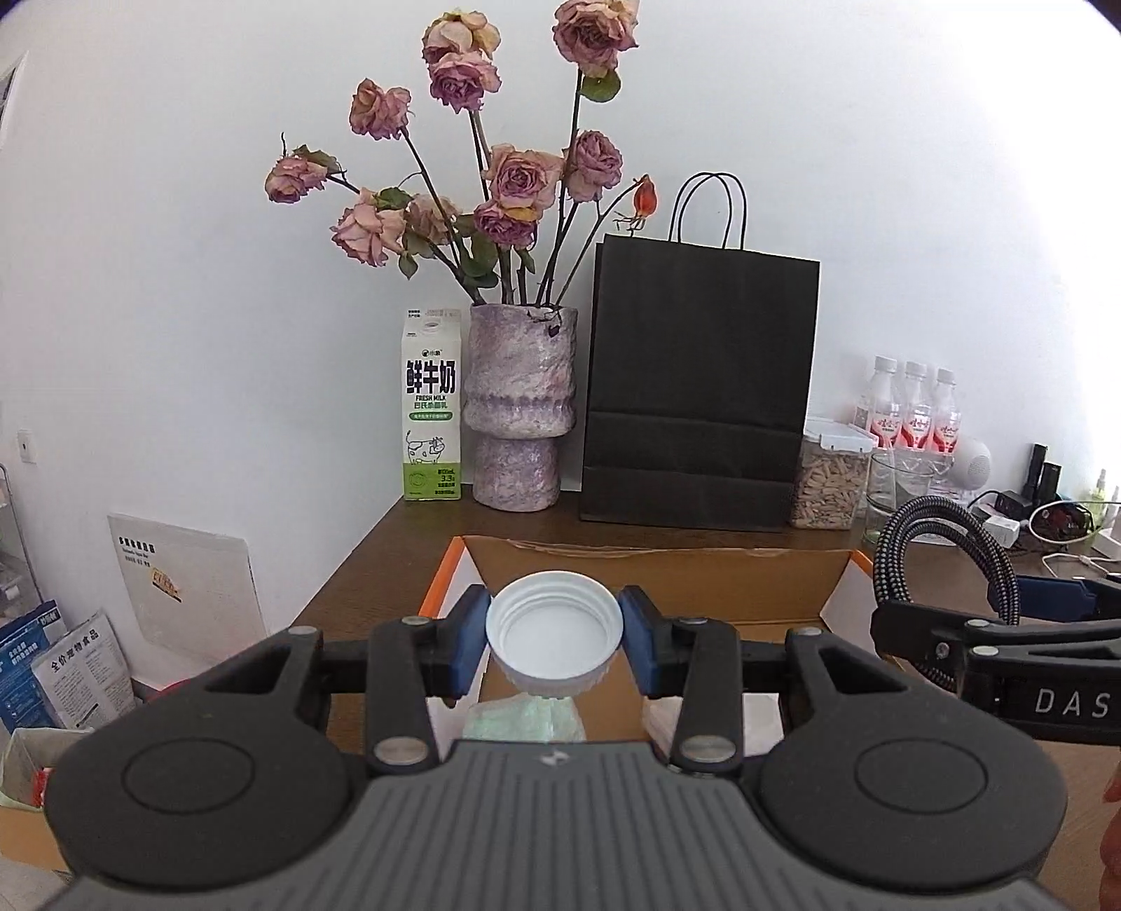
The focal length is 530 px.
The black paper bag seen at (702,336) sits 56.1 cm from the camera.
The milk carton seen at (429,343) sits 59.3 cm from the camera.
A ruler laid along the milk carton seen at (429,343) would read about 23.4 cm.
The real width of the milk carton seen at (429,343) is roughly 6.8 cm.
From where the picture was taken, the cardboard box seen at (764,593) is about 40.4 cm away.
